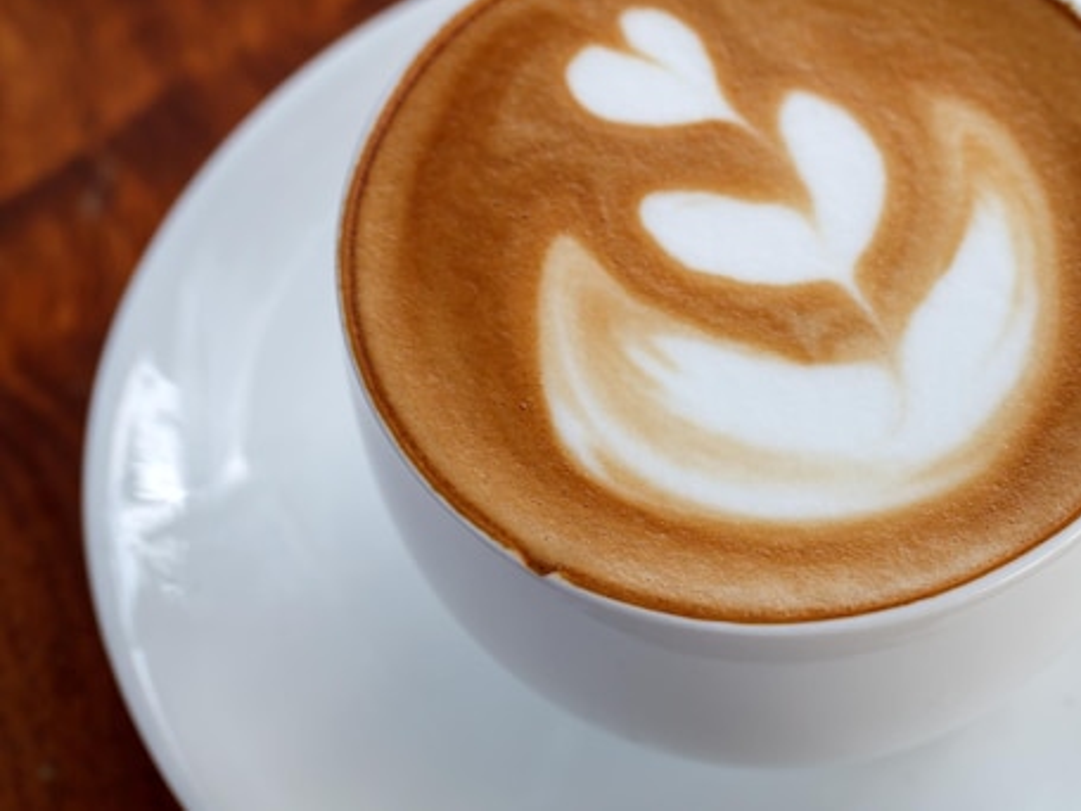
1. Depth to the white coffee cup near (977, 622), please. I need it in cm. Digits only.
29.0
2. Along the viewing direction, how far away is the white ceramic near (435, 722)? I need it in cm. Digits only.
32.1
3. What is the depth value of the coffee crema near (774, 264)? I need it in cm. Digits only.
31.2
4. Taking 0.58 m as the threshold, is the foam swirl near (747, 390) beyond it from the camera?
no
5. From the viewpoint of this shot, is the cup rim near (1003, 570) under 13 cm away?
no
